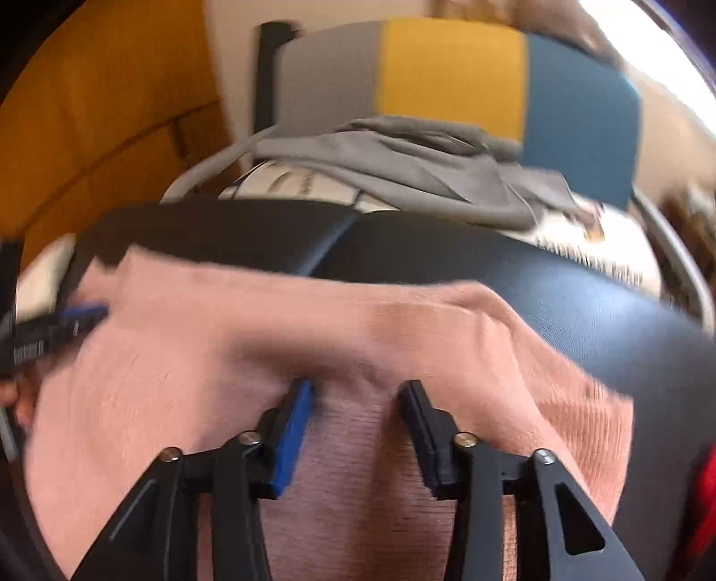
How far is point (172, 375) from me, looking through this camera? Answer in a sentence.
In camera coordinates, point (172, 375) has a depth of 131 mm.
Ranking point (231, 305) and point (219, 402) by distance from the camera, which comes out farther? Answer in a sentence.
As for point (231, 305) and point (219, 402), the farther away is point (231, 305).
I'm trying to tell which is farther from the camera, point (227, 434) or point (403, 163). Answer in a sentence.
Seen from the camera, of point (227, 434) and point (403, 163) the further one is point (403, 163).
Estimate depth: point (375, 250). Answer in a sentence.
The photo places point (375, 250) at a depth of 222 mm.
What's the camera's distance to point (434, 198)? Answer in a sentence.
Point (434, 198) sits 430 mm from the camera.
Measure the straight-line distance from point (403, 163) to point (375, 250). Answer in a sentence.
From point (403, 163) to point (375, 250) it is 369 mm.
